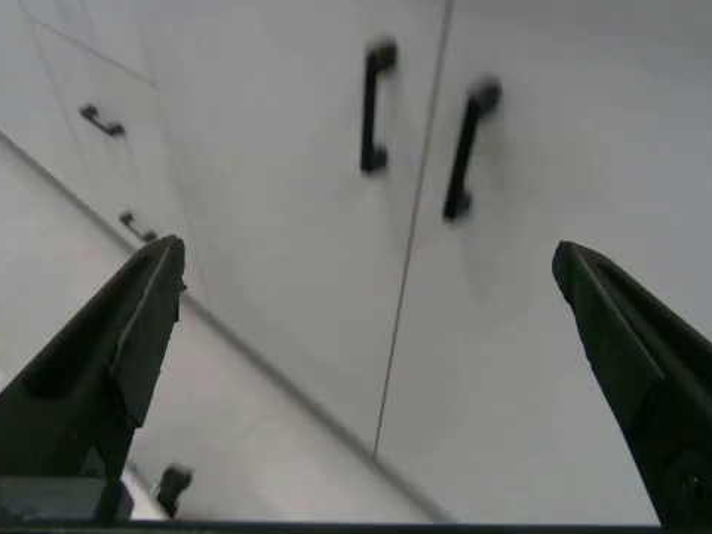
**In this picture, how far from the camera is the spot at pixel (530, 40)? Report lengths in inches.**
The camera is 10.5 inches from the spot at pixel (530, 40).

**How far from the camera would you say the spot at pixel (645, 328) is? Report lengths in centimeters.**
That's 9.3 centimeters.

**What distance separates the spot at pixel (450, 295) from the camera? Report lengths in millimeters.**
It's roughly 434 millimeters from the lens.

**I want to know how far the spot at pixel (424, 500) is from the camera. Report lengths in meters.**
Close to 0.708 meters.

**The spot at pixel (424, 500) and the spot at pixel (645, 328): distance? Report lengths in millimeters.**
approx 697 millimeters

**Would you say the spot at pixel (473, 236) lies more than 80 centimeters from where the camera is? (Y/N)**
N.

